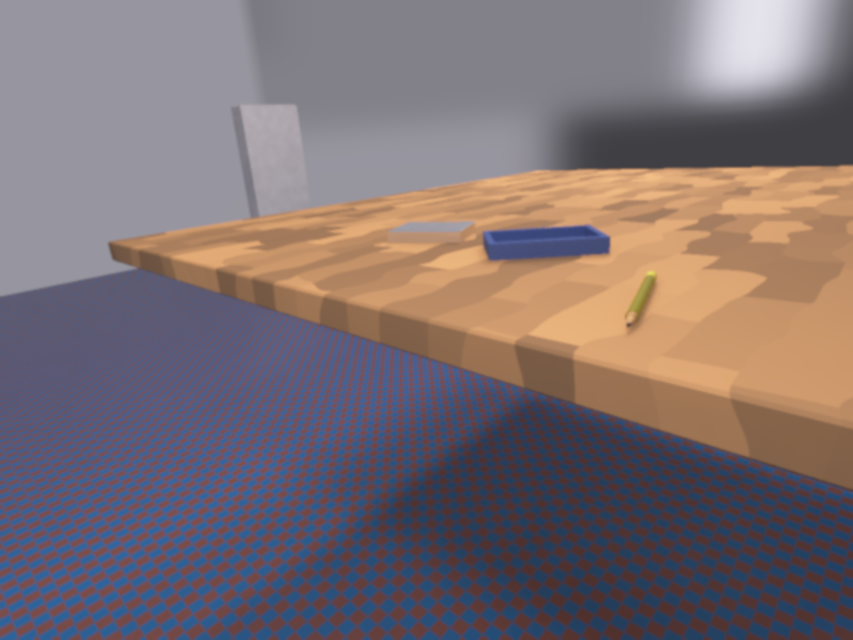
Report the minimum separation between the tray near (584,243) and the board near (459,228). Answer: 3.7 cm
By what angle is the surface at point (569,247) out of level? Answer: 89 deg
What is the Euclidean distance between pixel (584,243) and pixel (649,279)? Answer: 12.3 cm
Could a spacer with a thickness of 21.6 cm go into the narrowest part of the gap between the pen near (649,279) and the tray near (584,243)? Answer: No
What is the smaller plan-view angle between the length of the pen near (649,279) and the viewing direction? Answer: 30 deg
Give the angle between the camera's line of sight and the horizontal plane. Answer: 19 deg
